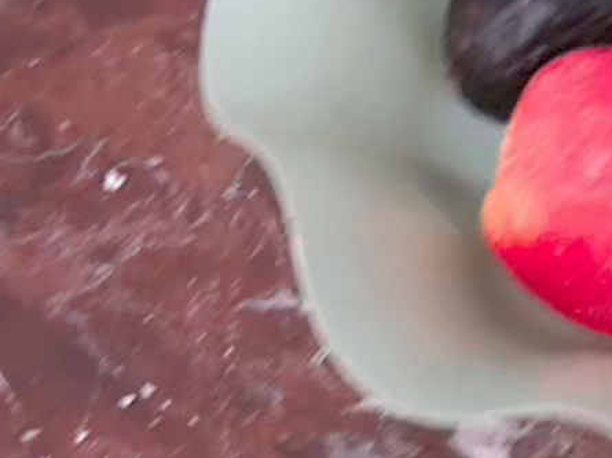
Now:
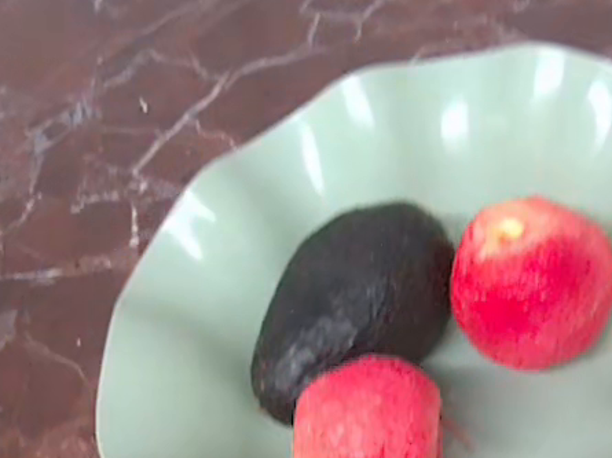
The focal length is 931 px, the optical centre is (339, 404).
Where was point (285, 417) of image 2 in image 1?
[493, 102]
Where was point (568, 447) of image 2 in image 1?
out of view
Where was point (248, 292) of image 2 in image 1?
out of view
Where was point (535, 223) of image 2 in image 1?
out of view
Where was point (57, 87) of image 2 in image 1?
out of view
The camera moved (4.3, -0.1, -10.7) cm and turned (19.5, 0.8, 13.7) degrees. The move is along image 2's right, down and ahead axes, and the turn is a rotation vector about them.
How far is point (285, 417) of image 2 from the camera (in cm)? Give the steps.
In image 1: (493, 102)
Lens distortion: small, but non-square pixels can throw off triangulation
Depth by eye ≈ 34.2 cm
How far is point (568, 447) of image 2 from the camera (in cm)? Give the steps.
In image 1: out of view, so can't triangulate
Depth by eye ≈ 32.2 cm
